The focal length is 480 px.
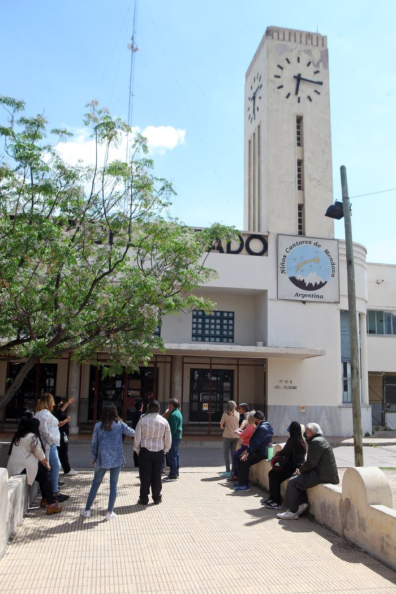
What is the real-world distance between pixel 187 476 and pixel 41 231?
5896 mm

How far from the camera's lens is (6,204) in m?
10.2

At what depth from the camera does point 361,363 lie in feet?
67.8

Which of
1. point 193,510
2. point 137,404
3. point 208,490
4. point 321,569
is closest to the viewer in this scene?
point 321,569

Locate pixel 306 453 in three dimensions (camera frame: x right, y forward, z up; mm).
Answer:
(1645, 7285, -2372)

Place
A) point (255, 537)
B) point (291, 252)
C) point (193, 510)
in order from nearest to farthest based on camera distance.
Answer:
1. point (255, 537)
2. point (193, 510)
3. point (291, 252)

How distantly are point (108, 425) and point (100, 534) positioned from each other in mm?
1441

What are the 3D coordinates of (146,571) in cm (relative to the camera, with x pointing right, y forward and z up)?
(-52, 486, -277)

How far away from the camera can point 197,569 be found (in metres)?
4.98

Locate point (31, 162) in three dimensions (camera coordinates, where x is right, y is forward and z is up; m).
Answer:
(-3.35, 9.74, 2.71)

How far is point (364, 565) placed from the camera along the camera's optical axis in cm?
520

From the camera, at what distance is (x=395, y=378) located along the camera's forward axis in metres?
24.2

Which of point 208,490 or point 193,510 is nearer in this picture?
point 193,510

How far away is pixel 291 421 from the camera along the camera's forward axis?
62.3 ft

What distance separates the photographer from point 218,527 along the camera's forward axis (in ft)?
21.2

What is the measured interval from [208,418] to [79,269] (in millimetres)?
12359

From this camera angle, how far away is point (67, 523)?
6492 mm

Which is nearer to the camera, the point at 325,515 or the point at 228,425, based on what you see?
the point at 325,515

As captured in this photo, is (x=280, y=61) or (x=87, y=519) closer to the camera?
(x=87, y=519)

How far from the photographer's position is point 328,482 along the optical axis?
688 centimetres

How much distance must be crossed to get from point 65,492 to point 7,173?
6242 mm

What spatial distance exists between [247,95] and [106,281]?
58.5 feet

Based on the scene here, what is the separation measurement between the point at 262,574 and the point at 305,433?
2.68 metres
